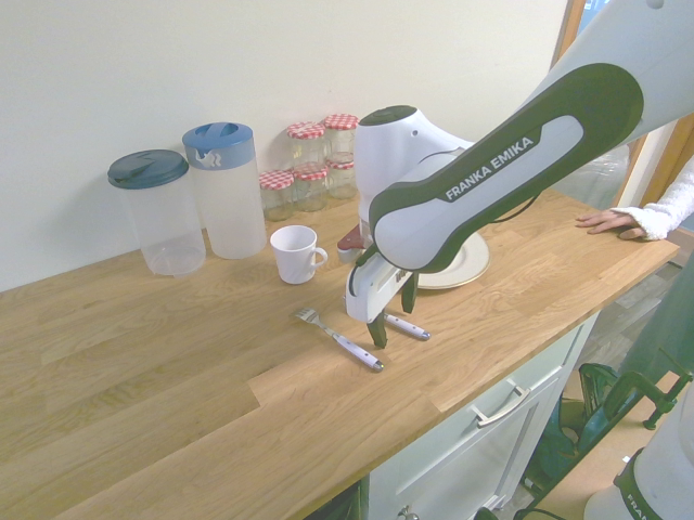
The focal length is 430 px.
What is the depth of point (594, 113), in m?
0.29
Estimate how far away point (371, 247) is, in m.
0.55
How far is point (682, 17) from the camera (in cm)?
27.0
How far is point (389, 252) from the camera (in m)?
0.43
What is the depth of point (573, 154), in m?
0.31
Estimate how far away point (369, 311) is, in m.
0.56
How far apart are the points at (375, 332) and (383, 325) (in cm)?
2.2
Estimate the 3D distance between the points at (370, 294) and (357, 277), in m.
0.03
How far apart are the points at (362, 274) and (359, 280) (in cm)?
0.8
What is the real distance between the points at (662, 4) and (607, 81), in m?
0.06
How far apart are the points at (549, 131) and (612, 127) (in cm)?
3.9
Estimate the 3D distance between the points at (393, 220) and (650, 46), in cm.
22.4
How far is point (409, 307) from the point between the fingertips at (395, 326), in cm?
4.2
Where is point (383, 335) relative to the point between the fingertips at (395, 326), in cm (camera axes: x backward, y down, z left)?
5.9, 0.4, 2.4
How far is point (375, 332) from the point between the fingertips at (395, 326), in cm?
6.5
